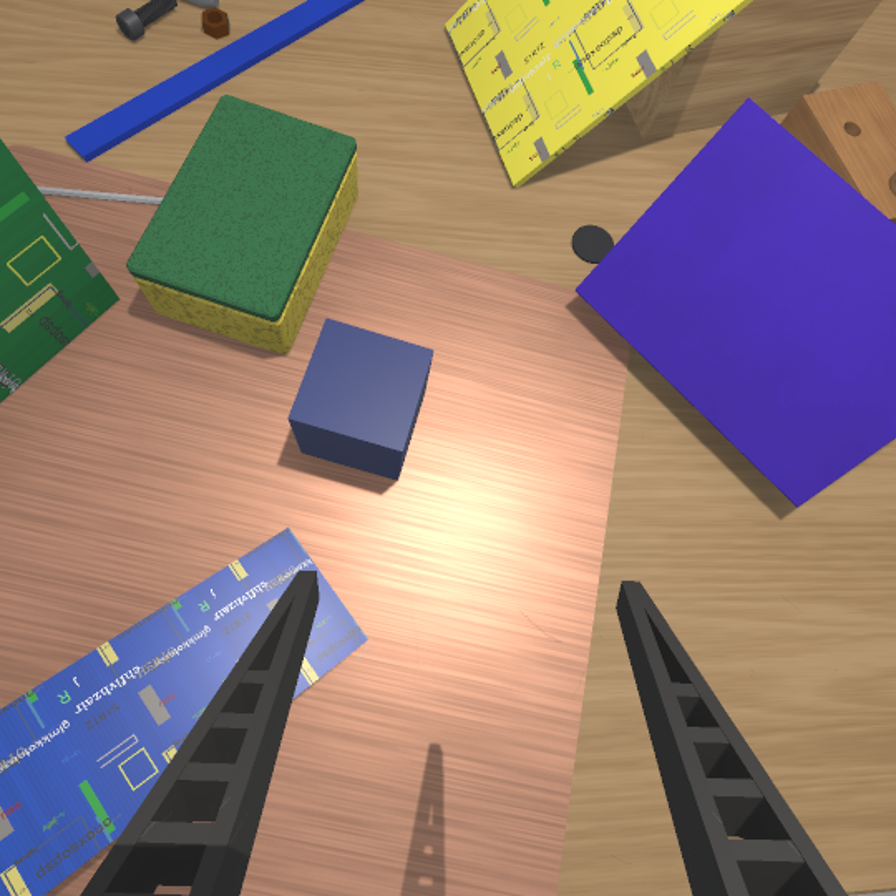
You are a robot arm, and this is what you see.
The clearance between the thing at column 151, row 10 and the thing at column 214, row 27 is 1.4 cm.
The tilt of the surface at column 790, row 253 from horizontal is 44°.
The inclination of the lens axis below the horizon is 71°.
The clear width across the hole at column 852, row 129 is 1.0 cm.
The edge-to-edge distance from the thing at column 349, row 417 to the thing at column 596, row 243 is 11.2 cm.
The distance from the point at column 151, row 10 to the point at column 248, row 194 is 15.1 cm.
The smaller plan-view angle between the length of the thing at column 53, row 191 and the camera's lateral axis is 1°.
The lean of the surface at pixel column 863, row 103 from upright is 90°.
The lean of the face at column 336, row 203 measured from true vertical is 2°.
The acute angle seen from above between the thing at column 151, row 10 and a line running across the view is 51°.
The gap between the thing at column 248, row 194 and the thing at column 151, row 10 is 8.7 cm.
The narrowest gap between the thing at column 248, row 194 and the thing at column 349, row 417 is 2.0 cm.
